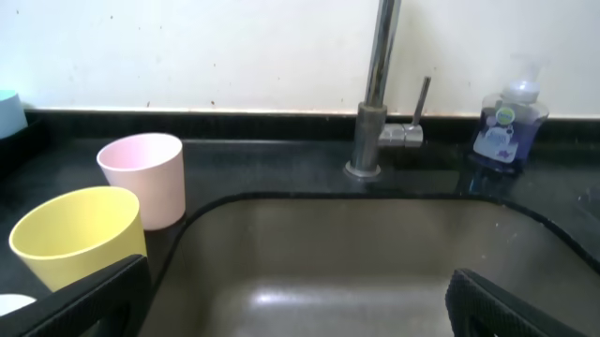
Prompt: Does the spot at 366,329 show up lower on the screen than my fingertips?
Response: yes

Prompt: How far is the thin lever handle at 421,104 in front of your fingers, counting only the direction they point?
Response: 325 mm

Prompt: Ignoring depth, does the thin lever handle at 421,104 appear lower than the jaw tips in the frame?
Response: no

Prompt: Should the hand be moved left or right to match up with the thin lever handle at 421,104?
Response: right

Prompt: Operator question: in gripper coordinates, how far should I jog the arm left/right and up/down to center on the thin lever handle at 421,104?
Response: 154 mm to the right and 39 mm down

